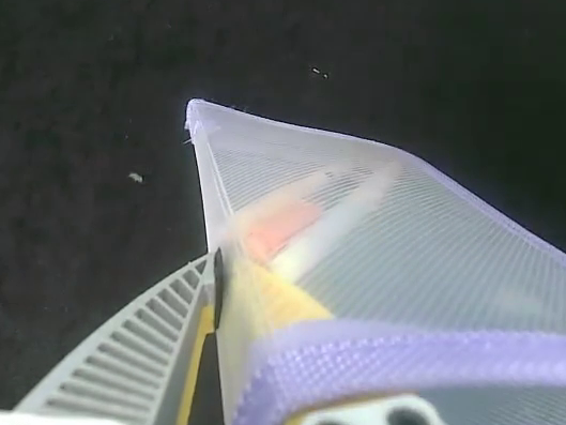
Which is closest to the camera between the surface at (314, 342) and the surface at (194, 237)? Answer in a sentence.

Of the surface at (194, 237) and the surface at (314, 342), the one nearer the lens is the surface at (314, 342).

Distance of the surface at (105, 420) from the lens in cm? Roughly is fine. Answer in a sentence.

Along the camera's viewing axis, the surface at (105, 420) is 7 centimeters out.

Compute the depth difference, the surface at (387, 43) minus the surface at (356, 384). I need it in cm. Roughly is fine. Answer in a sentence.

Depth-wise, the surface at (387, 43) exceeds the surface at (356, 384) by 20 centimeters.

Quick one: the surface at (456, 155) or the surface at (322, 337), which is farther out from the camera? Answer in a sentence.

Comparing how far the surface at (322, 337) and the surface at (456, 155) are from the camera, the farther is the surface at (456, 155).

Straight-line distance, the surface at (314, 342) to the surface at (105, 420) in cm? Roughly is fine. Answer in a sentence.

The distance separating the surface at (314, 342) and the surface at (105, 420) is roughly 4 centimeters.

